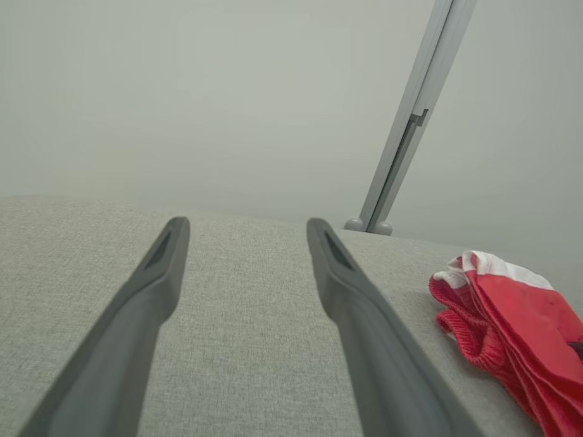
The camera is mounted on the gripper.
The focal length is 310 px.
Operator: Which is at a greater distance from the camera, the point at (571, 88) or the garment at (518, 323)? Reply in plain English.
Robot: The point at (571, 88) is further.
Operator: what depth is the point at (278, 52) at
I need it in m. Reply in plain English.
Robot: I'd say 0.568 m.
Operator: Which is nearer to us in this shot, the point at (128, 97) or the point at (10, 283)? Reply in plain English.
Robot: the point at (10, 283)
Operator: distance from the point at (244, 42) to the garment at (518, 323) in m? Reply in plain English.
Robot: That's roughly 0.571 m.
Operator: What's the depth to the point at (244, 42) in m? Reply in plain English.
Robot: I'd estimate 0.555 m.
Operator: Quick sanity check: the point at (156, 40) more than 0.8 m out from the camera?
Robot: no
